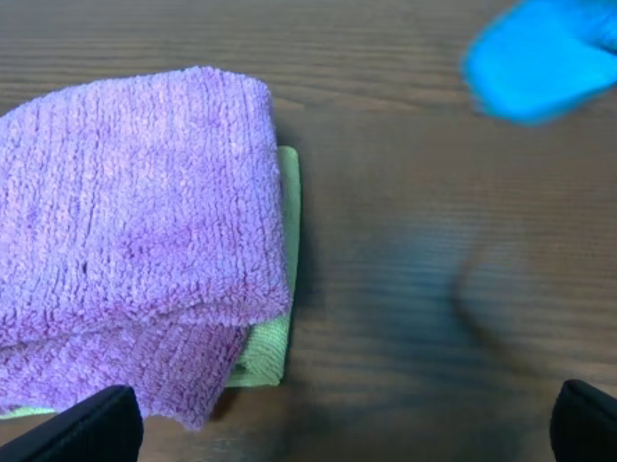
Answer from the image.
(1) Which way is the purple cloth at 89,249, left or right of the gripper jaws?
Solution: Left.
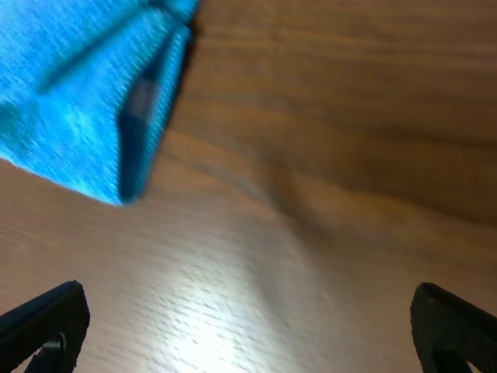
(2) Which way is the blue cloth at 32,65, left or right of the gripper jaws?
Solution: Left.
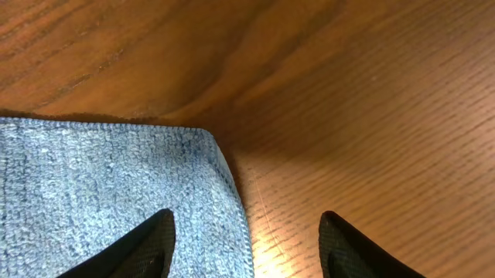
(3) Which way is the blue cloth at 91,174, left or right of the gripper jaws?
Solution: Left.
